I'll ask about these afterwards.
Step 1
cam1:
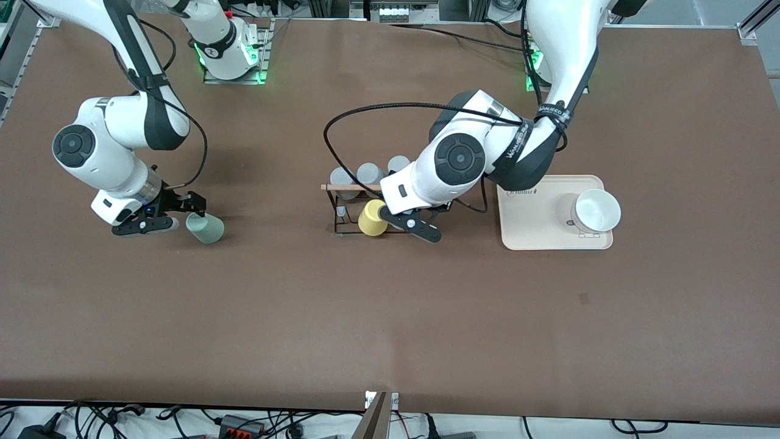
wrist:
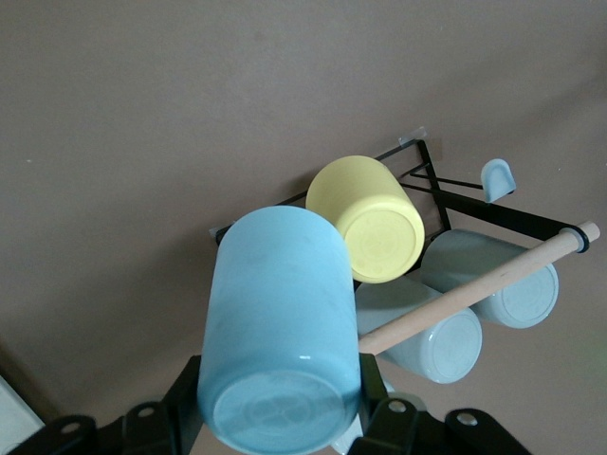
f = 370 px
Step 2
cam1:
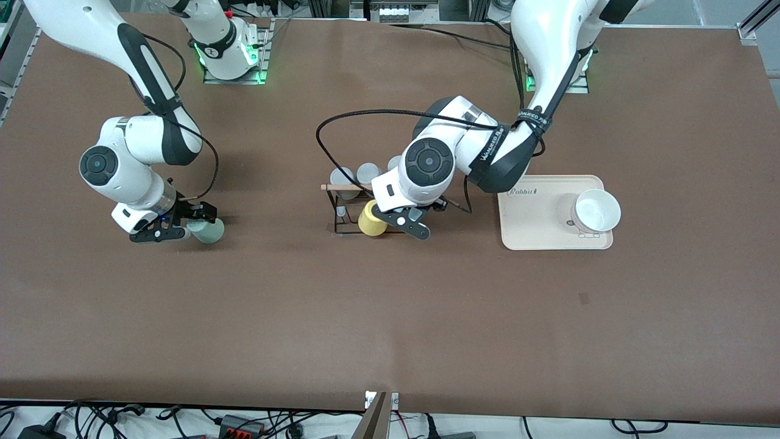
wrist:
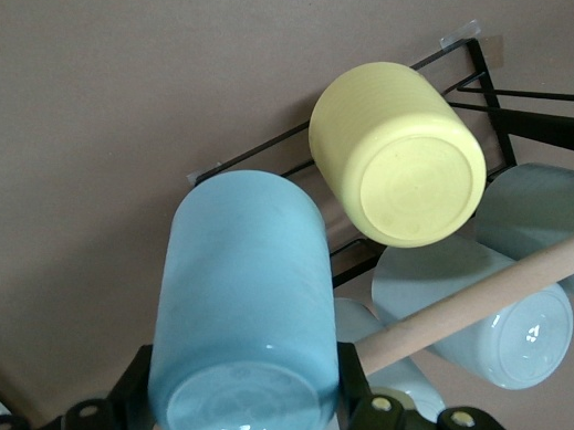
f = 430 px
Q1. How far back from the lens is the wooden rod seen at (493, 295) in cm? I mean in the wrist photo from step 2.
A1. 17.4 cm from the camera.

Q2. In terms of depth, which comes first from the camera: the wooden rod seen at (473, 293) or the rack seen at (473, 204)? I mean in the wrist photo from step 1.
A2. Pretty sure it's the wooden rod.

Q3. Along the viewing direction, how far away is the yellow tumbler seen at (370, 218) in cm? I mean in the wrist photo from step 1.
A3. About 21.3 cm.

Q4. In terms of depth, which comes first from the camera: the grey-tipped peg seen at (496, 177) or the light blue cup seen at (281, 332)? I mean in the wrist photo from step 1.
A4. Looks like the light blue cup.

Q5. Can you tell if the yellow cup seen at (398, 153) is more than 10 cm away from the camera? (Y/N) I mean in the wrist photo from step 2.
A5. Y.

